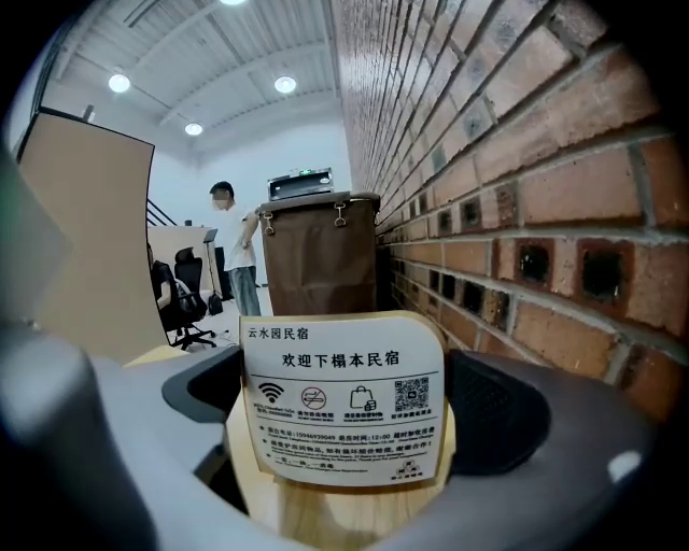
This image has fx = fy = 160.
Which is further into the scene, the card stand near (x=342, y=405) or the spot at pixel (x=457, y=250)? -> The spot at pixel (x=457, y=250).
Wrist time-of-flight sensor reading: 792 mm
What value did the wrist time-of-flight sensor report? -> 792 mm
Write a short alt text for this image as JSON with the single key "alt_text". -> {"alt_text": "Fisheye view of a gripper at a printed Chinese guesthouse sign, with a brick wall and a standing person behind"}
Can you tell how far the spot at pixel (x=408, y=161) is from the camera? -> Around 37.4 cm.
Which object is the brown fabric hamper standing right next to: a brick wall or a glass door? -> A brick wall
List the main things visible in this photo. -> Printed sign, gripper jaws, brick wall, brown fabric bin, person, office chair, ceiling lights
